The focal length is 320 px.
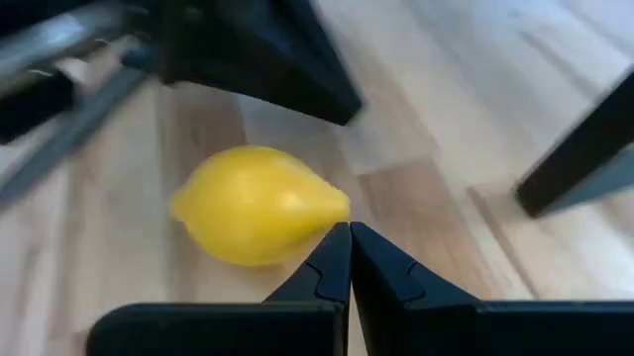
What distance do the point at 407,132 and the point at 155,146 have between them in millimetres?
132

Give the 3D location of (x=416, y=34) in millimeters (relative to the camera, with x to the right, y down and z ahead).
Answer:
(61, -96, 212)

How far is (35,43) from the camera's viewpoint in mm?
84

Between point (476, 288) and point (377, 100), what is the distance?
0.351 ft

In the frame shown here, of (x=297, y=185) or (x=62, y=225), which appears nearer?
(x=297, y=185)

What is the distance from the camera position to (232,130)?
0.172 meters

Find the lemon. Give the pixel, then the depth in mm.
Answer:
(260, 206), 106 mm

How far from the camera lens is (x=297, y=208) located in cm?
10.9

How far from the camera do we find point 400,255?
7.8 centimetres

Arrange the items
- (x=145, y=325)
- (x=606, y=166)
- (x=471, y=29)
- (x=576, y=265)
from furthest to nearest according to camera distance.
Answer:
(x=471, y=29) > (x=576, y=265) > (x=606, y=166) > (x=145, y=325)

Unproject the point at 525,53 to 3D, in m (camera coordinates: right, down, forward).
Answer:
(0.124, -0.077, 0.197)

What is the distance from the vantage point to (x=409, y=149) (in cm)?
16.1

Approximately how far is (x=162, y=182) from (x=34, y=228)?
58 millimetres

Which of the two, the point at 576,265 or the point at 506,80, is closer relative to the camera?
the point at 576,265

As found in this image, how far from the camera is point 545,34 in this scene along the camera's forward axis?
8.12 inches

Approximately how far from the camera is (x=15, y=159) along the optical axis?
0.544ft

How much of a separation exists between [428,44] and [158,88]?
16.9cm

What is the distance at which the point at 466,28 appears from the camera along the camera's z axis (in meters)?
0.213
